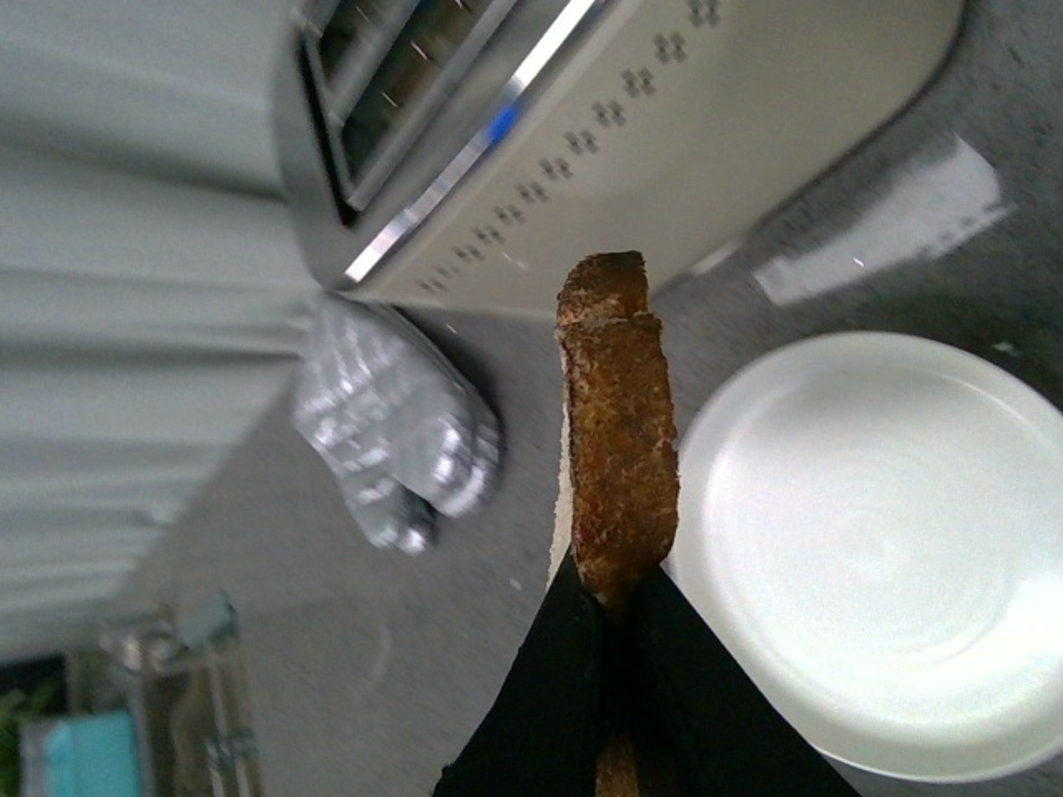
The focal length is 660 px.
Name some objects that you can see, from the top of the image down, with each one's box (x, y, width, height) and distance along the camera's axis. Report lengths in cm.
1. white curtain: [0, 0, 316, 663]; 51.2 cm
2. silver toaster: [274, 0, 689, 315]; 21.4 cm
3. silver oven mitt: [292, 296, 208, 257]; 49.9 cm
4. white plate: [669, 334, 394, 446]; 28.9 cm

